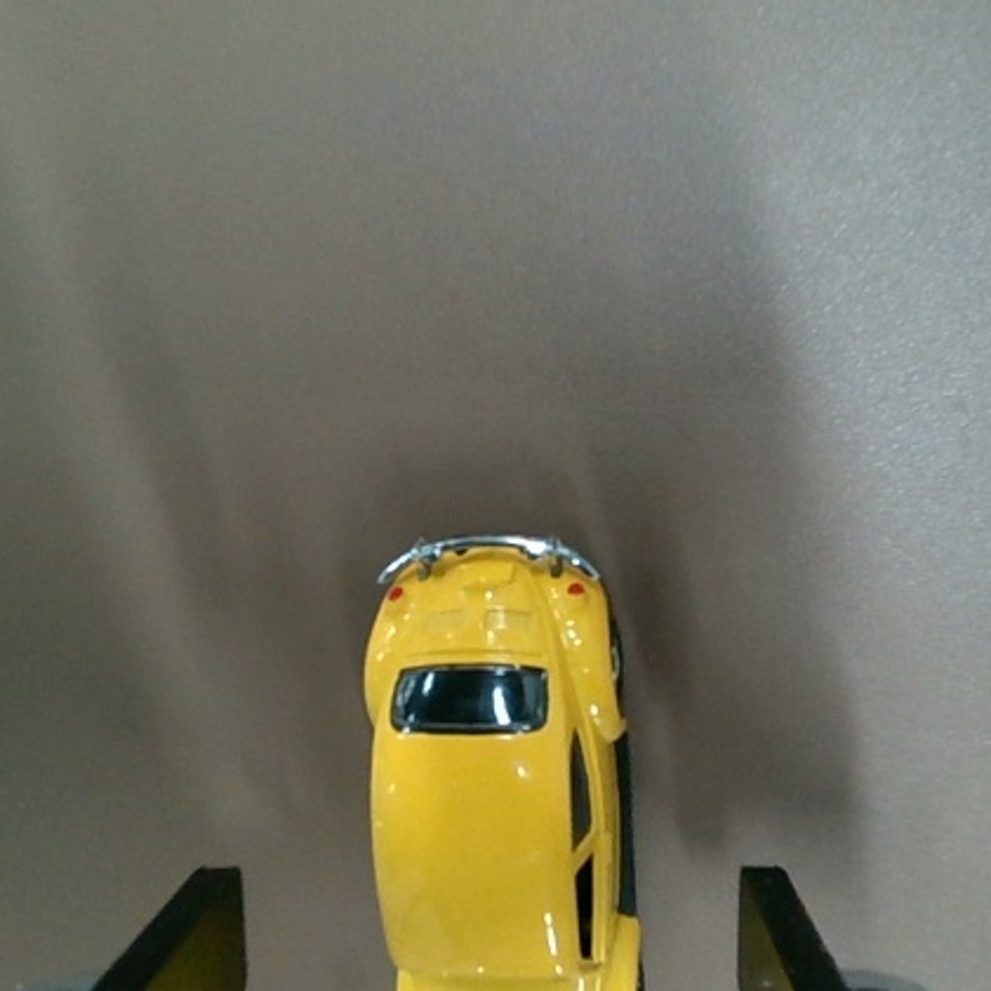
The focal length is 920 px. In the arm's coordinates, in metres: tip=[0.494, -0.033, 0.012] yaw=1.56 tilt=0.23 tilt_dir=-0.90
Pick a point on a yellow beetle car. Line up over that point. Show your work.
Yellow beetle car: at (497, 832)
Going straight down, the gripper lands at: (491, 891)
Offset right in the image ≈ 0.006 m
Offset up in the image ≈ 0.021 m
Image right, in the arm's axes = (cos(yaw), sin(yaw)) = (cos(1.56), sin(1.56)) = (0.011, 1.000)
Image up, in the arm's axes = (-sin(yaw), cos(yaw)) = (-1.000, 0.011)
Move = offset right · image right + offset up · image up = 0.006 · (0.011, 1.000) + 0.021 · (-1.000, 0.011) = (-0.021, 0.006) m
Target = tip + move = (0.494, -0.033) + (-0.021, 0.006) = (0.473, -0.027) m
Length of the move = √((-0.021)² + 0.006²) = 0.022 m
Already lined up (within 0.02 m)? 0.022 ≥ 0.02, so no
